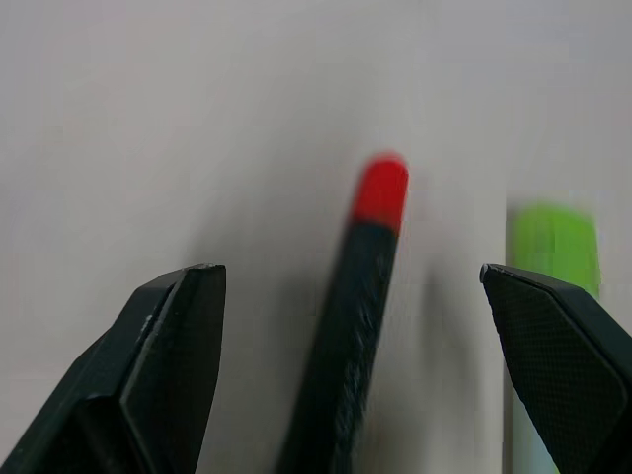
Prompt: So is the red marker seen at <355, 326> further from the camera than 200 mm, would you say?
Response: No

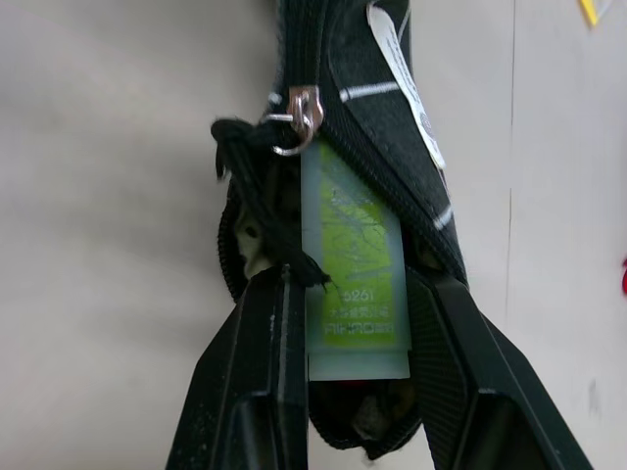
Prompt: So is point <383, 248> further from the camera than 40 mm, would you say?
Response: Yes

